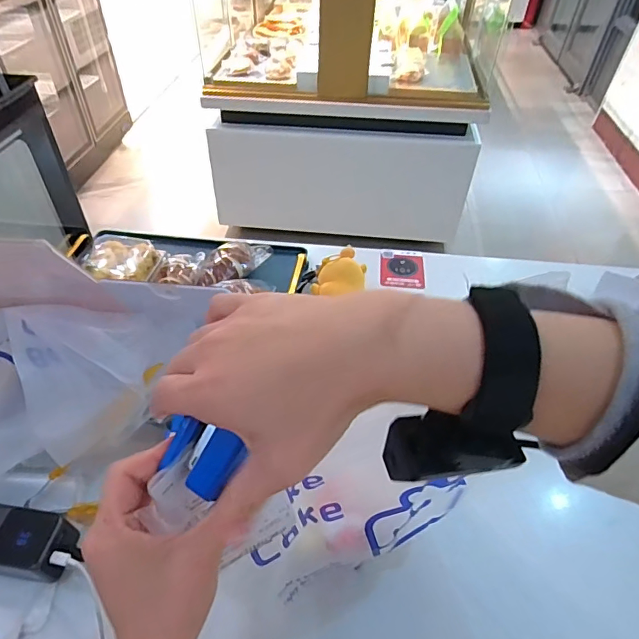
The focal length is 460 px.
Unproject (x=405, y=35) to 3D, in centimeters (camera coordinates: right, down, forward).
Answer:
(39.7, -132.3, 224.7)

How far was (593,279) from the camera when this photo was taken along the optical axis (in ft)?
2.462

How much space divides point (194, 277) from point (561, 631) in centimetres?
63.4

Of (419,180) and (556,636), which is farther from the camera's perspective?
(419,180)

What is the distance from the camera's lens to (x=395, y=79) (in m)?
1.856

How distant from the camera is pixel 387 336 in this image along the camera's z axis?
0.190 m

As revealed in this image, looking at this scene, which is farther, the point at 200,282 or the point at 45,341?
the point at 200,282

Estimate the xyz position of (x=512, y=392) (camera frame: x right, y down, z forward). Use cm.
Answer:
(8.3, 3.2, 19.9)

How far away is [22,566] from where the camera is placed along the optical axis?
0.399m

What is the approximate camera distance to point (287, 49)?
204.5 centimetres

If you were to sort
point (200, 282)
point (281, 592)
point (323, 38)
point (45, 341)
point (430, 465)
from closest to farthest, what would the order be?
point (430, 465) < point (281, 592) < point (45, 341) < point (200, 282) < point (323, 38)

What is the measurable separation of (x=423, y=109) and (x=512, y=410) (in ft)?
6.350

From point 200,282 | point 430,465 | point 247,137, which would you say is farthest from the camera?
point 247,137

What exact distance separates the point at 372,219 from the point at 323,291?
67.97 inches

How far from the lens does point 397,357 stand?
188mm

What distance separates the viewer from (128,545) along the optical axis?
231 mm

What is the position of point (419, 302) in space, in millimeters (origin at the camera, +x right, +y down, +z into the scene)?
(43, -7, 202)

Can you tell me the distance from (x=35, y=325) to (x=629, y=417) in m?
0.486

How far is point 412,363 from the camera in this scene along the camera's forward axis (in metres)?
0.189

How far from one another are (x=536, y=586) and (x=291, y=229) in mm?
2102

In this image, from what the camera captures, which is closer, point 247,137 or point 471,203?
point 247,137

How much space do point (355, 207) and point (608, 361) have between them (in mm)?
2207

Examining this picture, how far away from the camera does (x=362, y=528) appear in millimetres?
398
